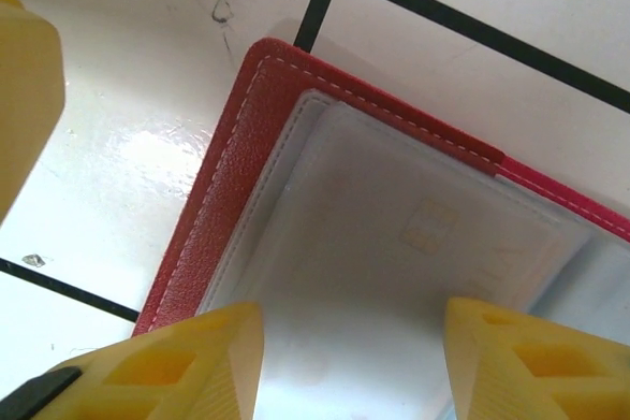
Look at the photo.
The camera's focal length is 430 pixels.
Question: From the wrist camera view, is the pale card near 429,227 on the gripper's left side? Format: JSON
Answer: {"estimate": false}

